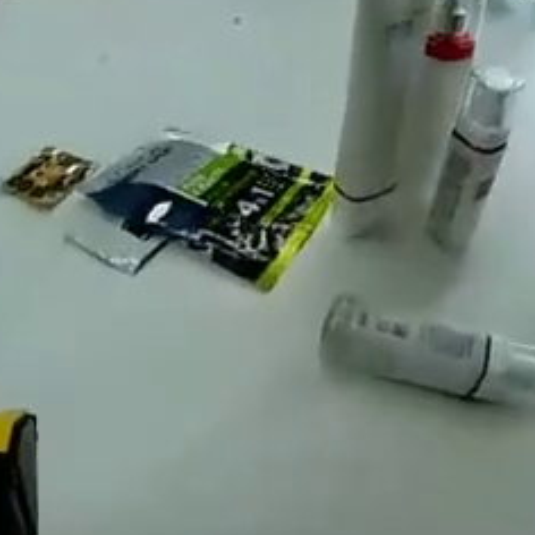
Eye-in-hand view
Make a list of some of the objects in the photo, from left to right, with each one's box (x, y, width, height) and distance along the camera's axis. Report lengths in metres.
- small brown snack packet: [2, 147, 91, 64]; 0.339 m
- white cylindrical bottle: [426, 68, 98, 181]; 0.263 m

